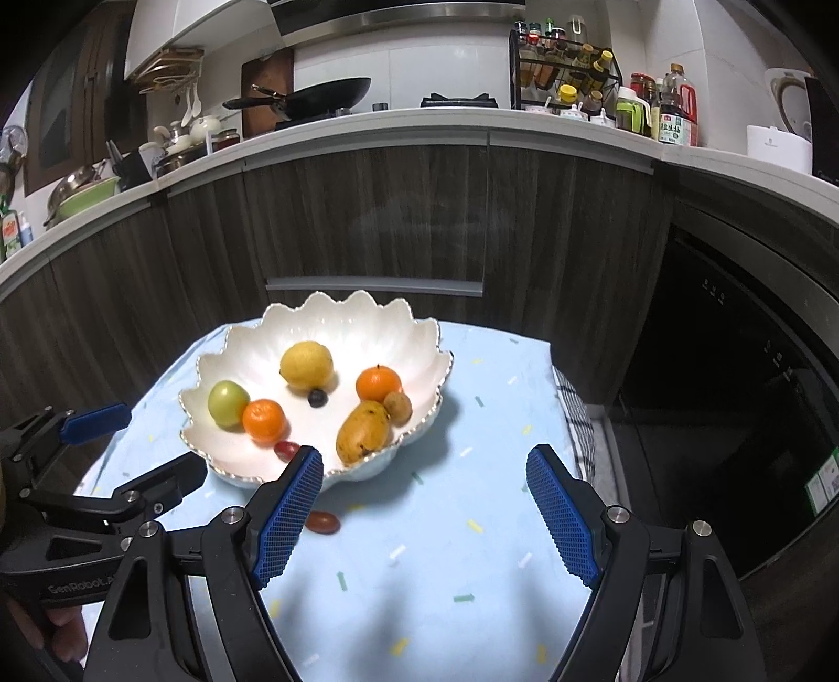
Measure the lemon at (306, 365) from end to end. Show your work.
Physical size ≈ 5.3 cm
Endpoints: (306, 341), (306, 390)
Apparent size = 390 − 341 = 49 px
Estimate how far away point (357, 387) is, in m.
0.321
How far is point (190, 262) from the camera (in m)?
0.794
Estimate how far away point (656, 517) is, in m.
0.518
